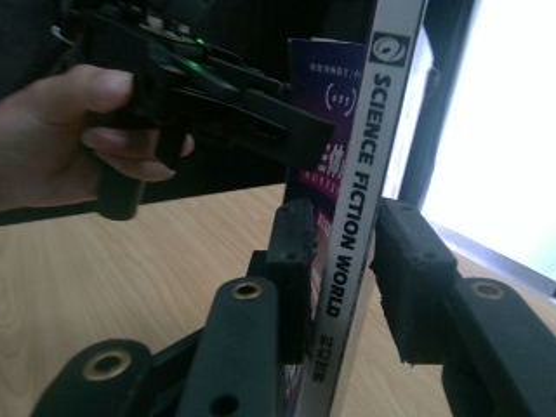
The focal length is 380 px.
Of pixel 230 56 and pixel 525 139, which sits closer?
pixel 230 56

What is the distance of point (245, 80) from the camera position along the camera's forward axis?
0.215 meters

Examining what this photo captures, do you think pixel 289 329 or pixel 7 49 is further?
pixel 7 49

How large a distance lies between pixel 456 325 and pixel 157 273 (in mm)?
385

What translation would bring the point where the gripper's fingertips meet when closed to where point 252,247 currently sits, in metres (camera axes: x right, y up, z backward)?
(-0.050, -0.043, -0.369)

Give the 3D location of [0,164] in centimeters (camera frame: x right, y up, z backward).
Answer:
(-15.0, 2.4, -21.8)

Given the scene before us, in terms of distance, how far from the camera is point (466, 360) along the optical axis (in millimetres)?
63

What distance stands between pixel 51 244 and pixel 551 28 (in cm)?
184.8

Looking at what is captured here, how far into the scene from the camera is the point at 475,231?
1.792 m

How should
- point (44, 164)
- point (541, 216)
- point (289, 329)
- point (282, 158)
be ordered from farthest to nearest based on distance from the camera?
point (541, 216), point (44, 164), point (282, 158), point (289, 329)

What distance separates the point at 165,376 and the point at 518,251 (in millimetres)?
1937

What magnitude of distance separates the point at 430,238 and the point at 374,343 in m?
0.298

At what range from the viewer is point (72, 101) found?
0.186 m

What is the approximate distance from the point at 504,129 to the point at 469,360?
1.883 m

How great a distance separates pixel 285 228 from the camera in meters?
0.086

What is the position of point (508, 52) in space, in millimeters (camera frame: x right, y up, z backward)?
(1010, 685, -1564)

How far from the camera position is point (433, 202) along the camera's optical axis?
195.5 centimetres

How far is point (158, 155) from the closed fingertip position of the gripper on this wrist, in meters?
0.119

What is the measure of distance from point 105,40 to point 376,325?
1.054 feet

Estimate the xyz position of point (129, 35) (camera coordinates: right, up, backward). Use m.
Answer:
(-0.062, 0.073, -0.165)

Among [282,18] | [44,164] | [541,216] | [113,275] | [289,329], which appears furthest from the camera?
[541,216]

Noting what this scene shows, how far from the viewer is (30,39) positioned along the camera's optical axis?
1009 millimetres

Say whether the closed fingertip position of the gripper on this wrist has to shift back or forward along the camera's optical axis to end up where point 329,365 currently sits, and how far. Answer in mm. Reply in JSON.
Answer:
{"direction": "back", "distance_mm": 29}

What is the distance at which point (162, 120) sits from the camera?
0.159 m

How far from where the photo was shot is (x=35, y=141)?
210mm

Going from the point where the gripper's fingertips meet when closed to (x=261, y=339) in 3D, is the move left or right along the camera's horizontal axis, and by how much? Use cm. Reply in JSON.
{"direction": "left", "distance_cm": 2.1}

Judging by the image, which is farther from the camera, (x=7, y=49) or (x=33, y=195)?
(x=7, y=49)
